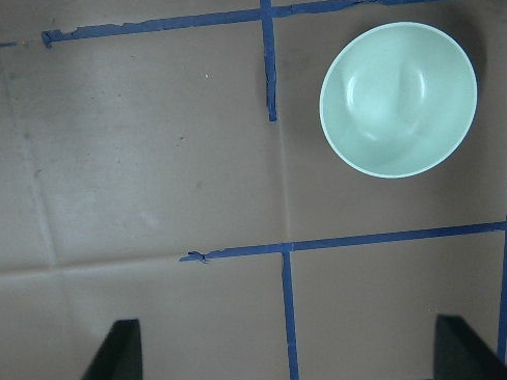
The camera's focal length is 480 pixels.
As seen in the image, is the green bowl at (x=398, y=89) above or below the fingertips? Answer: above
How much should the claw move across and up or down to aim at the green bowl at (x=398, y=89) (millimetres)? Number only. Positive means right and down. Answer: +128, -92
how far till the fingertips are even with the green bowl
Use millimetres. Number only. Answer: 305
